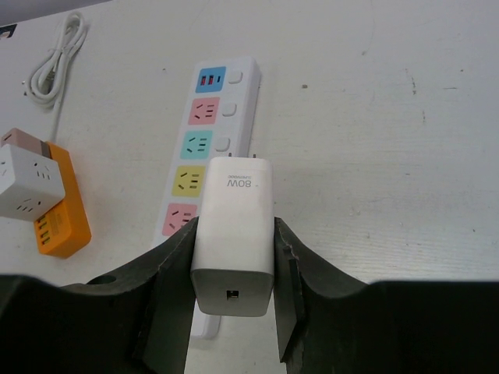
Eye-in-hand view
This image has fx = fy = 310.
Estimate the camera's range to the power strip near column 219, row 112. 33.4 cm
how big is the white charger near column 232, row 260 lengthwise 7.1 cm
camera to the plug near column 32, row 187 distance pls 32.7 cm
